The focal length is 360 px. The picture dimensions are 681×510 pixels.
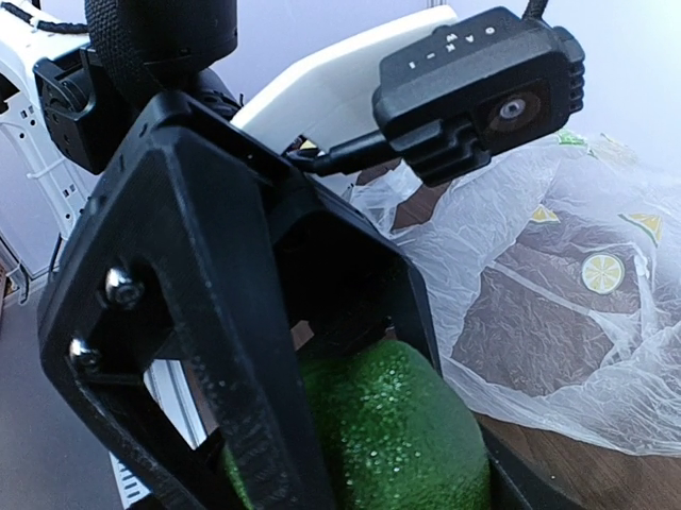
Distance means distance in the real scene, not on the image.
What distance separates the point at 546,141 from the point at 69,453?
0.60 m

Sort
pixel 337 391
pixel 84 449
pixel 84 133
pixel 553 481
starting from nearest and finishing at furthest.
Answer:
pixel 337 391, pixel 84 133, pixel 553 481, pixel 84 449

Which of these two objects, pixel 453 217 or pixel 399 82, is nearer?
pixel 399 82

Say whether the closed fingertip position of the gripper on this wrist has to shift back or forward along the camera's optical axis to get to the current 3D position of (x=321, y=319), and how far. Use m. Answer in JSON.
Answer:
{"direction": "forward", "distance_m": 0.040}

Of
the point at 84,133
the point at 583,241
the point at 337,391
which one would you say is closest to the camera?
the point at 337,391

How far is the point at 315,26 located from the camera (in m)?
0.59

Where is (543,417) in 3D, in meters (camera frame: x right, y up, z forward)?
(0.214, -0.179, 0.324)

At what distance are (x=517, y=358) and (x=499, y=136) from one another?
367 millimetres

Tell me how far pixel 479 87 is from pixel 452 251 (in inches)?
8.58

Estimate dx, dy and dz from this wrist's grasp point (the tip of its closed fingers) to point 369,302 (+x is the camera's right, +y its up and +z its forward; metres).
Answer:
(0.007, 0.037, 0.031)

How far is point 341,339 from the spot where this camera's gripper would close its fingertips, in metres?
0.04

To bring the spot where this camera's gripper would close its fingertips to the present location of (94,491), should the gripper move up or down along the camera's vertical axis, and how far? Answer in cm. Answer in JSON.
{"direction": "down", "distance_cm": 21.8}

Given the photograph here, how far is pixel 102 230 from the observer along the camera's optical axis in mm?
53

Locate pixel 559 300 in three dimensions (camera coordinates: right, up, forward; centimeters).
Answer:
(29.1, -6.5, 43.1)

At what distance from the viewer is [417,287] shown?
0.12 m

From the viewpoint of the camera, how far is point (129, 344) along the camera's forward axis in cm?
6.2

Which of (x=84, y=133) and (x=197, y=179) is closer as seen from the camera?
(x=197, y=179)

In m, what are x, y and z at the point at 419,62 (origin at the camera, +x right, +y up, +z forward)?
(0.017, 0.044, 0.075)

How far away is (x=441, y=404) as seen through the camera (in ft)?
0.22

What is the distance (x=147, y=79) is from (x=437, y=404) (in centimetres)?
13.8

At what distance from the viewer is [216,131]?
7.7cm

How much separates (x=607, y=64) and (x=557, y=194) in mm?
321

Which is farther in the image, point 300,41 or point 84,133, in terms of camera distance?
point 300,41

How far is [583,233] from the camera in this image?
397mm

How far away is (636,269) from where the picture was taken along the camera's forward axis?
0.37 m

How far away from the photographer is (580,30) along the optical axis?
44.2cm

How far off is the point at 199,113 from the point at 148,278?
1.56 inches
